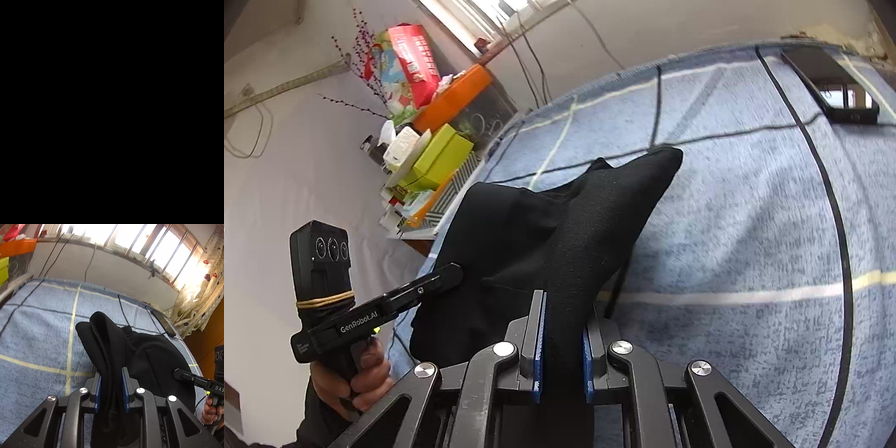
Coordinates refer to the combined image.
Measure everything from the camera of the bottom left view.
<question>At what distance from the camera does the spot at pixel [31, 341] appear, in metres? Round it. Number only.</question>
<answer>0.15</answer>
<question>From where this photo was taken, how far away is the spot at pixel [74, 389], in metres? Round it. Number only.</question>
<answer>0.14</answer>
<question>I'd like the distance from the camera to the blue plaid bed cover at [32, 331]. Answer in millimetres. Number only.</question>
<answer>168</answer>
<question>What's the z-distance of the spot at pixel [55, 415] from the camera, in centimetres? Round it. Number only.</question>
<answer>5</answer>
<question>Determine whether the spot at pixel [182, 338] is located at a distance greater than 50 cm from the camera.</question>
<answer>yes</answer>
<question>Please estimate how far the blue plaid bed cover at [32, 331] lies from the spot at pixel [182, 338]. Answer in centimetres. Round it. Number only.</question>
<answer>114</answer>
